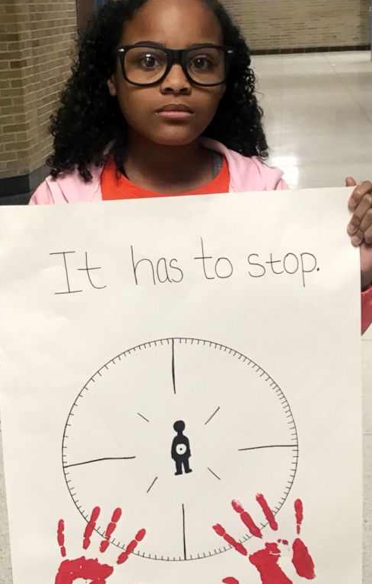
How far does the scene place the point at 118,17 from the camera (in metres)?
1.35

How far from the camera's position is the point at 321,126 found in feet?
31.9

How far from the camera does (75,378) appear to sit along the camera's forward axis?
3.92ft

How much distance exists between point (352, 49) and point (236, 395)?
80.8 ft

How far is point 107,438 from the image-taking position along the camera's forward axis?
3.95ft

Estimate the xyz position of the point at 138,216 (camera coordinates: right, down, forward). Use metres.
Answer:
(-0.07, -0.11, 1.18)

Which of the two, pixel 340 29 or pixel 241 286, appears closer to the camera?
pixel 241 286

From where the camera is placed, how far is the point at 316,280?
1191 mm

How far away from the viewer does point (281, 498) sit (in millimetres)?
1222

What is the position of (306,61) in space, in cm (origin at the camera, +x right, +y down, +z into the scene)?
(301, -572, 2047)

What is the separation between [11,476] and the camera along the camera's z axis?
119 centimetres

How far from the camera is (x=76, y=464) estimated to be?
1.20 meters

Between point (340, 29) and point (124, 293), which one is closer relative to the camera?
point (124, 293)

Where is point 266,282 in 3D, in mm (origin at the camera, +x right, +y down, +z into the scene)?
(117, -14, 1193)

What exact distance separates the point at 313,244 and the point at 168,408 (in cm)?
32

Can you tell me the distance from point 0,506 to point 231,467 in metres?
1.40

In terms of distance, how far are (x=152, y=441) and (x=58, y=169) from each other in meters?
0.51

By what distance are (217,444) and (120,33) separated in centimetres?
68

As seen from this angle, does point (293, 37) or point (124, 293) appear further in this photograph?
point (293, 37)

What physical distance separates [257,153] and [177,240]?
1.32 ft

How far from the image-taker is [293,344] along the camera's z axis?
120 cm
